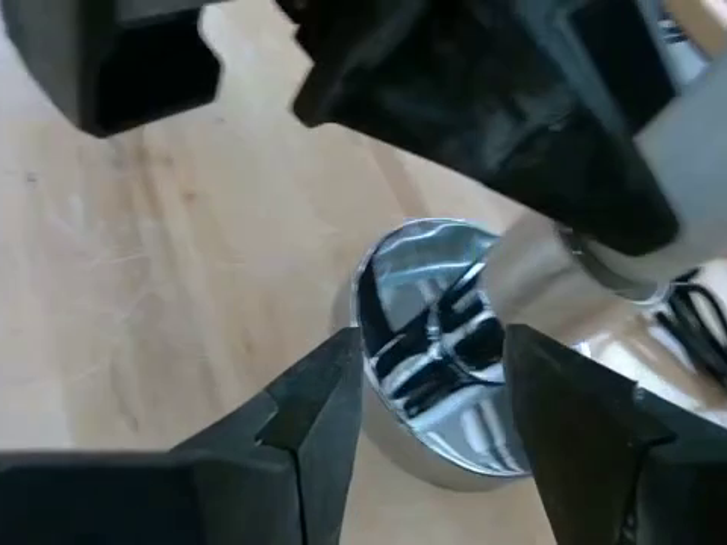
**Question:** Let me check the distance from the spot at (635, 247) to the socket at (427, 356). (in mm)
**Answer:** My estimate is 80 mm.

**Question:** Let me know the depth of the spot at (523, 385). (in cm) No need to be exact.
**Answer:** Somewhere near 9 cm.

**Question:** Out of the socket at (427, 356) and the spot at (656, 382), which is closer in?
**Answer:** The socket at (427, 356).

